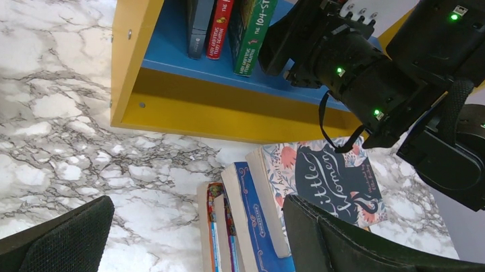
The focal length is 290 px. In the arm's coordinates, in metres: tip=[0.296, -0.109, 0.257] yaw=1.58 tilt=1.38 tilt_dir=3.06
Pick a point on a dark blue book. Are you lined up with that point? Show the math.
Dark blue book: at (269, 269)
Spot straight below the gripper: (117, 268)
Error right in the picture ≈ 0.150 m
Error up in the picture ≈ -0.005 m
Picture right, in the arm's axes = (cos(yaw), sin(yaw)) = (cos(1.58), sin(1.58)) = (-0.009, 1.000)
Picture up, in the arm's axes = (-sin(yaw), cos(yaw)) = (-1.000, -0.009)
Move = error right × picture right + error up × picture up = 0.150 × (-0.009, 1.000) + (-0.005) × (-1.000, -0.009) = (0.004, 0.150) m
New position = tip + move = (0.296, -0.109) + (0.004, 0.150) = (0.300, 0.041) m
Length of the move = √(0.004² + 0.150²) = 0.150 m
Lined up (within 0.02 m)? 0.150 ≥ 0.02, so no
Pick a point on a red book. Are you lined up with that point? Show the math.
Red book: at (222, 29)
Spot straight below the gripper: (117, 268)
Error right in the picture ≈ 0.047 m
Error up in the picture ≈ 0.222 m
Picture right, in the arm's axes = (cos(yaw), sin(yaw)) = (cos(1.58), sin(1.58)) = (-0.009, 1.000)
Picture up, in the arm's axes = (-sin(yaw), cos(yaw)) = (-1.000, -0.009)
Move = error right × picture right + error up × picture up = 0.047 × (-0.009, 1.000) + 0.222 × (-1.000, -0.009) = (-0.222, 0.045) m
New position = tip + move = (0.296, -0.109) + (-0.222, 0.045) = (0.074, -0.064) m
Length of the move = √((-0.222)² + 0.045²) = 0.227 m
Lined up (within 0.02 m)? 0.227 ≥ 0.02, so no
